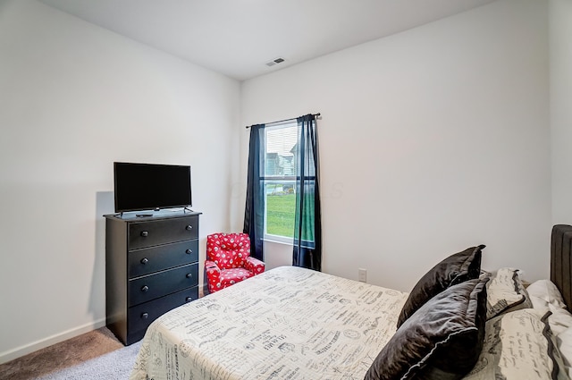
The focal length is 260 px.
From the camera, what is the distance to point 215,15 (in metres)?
2.24

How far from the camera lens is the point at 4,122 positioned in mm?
1960

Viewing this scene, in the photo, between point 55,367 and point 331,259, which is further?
point 331,259

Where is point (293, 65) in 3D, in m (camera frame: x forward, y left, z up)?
(3.20, -0.10, 1.55)

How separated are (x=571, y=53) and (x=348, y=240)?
2.09 meters

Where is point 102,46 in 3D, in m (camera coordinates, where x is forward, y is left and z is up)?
(2.44, 1.75, 1.37)

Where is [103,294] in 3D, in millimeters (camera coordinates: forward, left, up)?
(2471, 1764, -1009)

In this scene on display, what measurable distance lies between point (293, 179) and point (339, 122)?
2.90 feet

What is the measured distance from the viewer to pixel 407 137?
2.41 metres

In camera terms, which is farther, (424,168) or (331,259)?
(331,259)

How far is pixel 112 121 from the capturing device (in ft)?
8.27

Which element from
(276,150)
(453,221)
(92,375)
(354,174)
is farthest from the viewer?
(276,150)

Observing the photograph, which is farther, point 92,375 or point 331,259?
point 331,259

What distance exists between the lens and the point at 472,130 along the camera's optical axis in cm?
212

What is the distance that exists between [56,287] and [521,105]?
4.05m

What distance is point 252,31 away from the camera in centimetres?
248

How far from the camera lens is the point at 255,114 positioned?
3.59m

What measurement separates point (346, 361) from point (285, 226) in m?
2.20

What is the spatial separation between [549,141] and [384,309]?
1699mm

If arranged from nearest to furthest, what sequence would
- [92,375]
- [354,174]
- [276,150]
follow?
1. [92,375]
2. [354,174]
3. [276,150]

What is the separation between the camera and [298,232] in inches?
120

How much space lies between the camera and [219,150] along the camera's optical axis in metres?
3.52

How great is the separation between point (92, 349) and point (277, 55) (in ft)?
11.0
